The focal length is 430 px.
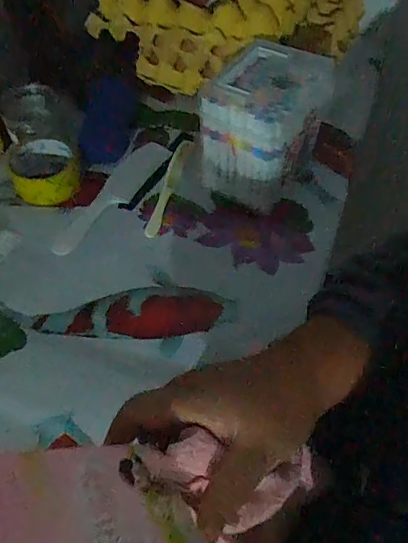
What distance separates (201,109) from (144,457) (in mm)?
379

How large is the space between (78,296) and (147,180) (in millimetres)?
192

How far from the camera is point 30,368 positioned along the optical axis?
44.0cm

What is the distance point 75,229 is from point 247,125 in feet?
0.82

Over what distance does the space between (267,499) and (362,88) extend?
0.47 meters

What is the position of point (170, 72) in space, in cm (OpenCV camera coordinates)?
(-5.3, -31.8, 69.1)

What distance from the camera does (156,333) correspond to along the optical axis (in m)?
0.47

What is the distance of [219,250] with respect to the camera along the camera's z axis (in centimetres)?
53.6

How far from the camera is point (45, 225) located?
557 mm

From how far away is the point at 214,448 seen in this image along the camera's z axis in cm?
25.4

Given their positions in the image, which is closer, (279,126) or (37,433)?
(37,433)

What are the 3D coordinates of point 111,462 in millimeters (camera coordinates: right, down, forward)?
(-52, 109, 245)

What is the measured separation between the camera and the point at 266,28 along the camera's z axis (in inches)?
23.58

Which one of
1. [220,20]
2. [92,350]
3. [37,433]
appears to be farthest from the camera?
[220,20]

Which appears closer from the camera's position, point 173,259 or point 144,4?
point 173,259

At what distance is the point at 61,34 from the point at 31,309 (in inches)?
16.74

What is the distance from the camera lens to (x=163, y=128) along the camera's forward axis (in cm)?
66.6

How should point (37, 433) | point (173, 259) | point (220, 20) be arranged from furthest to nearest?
point (220, 20)
point (173, 259)
point (37, 433)

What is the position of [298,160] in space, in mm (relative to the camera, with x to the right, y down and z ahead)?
(106, -125, 486)

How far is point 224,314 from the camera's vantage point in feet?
1.61

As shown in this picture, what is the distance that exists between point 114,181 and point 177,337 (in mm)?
257

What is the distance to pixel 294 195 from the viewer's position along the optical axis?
52.7cm

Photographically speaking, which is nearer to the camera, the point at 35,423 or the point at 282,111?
the point at 35,423
